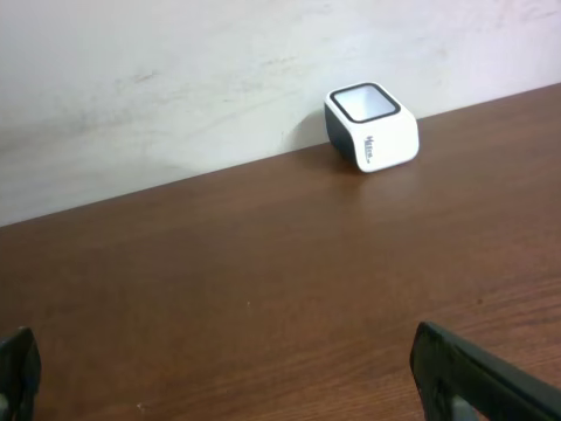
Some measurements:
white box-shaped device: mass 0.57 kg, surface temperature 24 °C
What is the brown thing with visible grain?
A wooden tabletop.
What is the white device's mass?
The white device's mass is 0.57 kg.
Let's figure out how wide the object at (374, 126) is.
Approximately 12.0 cm.
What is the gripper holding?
Nothing.
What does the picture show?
A small white and dark box-shaped device sits on a brown wooden surface against a pale wall, with dark gripper fingers at the bottom corners.
